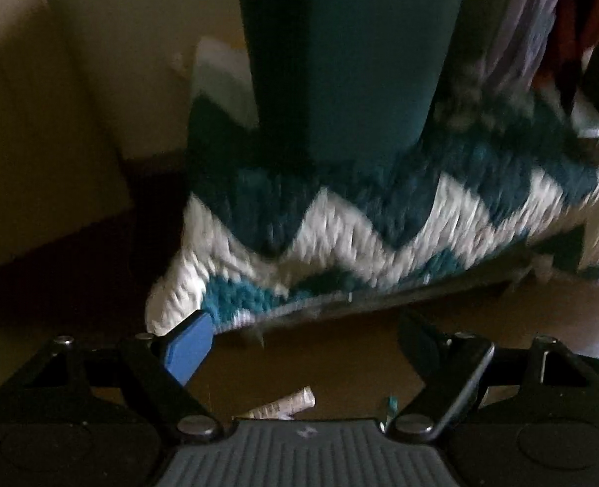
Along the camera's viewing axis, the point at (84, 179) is 0.73 m out.
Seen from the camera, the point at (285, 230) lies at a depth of 0.37 m.
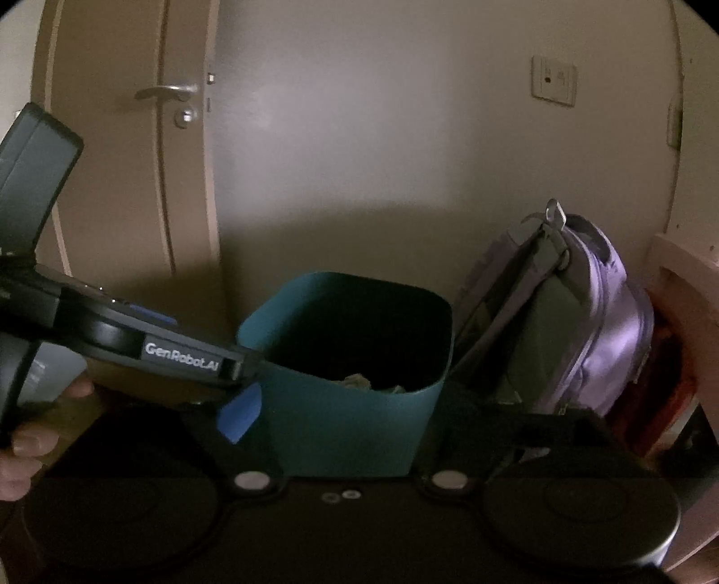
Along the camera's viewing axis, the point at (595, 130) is 0.41 m out.
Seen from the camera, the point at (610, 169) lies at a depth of 0.43 m.
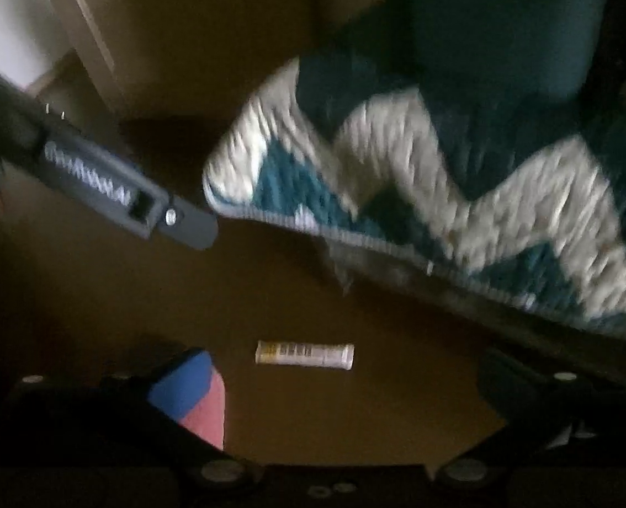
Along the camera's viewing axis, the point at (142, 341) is 0.70 m out.
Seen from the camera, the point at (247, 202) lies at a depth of 0.49 m.
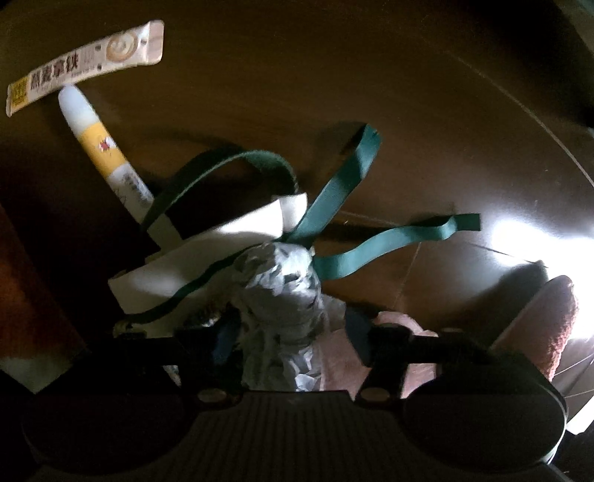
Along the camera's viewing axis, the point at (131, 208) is 0.14 m out.
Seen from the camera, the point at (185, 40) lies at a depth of 0.11 m.
